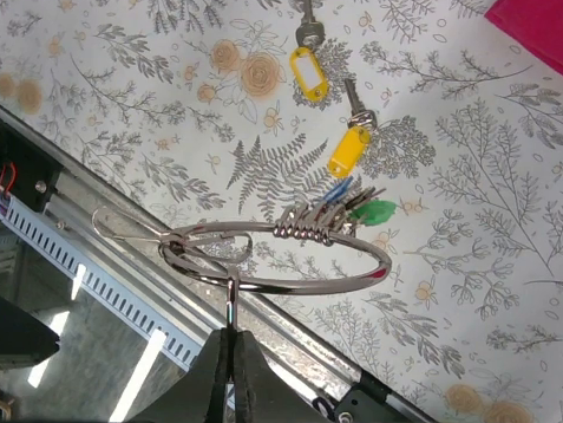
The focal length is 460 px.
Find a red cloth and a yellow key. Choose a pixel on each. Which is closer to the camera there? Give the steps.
Red cloth: pixel (556, 18), depth ≈ 31.9 cm
Yellow key: pixel (305, 65), depth ≈ 41.1 cm
Comparison: 31.9 < 41.1
Answer: red cloth
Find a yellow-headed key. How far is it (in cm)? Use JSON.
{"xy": [362, 121], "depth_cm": 40.5}
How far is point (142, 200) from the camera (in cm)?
51.3
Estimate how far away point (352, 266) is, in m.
0.438
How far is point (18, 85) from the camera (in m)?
0.548
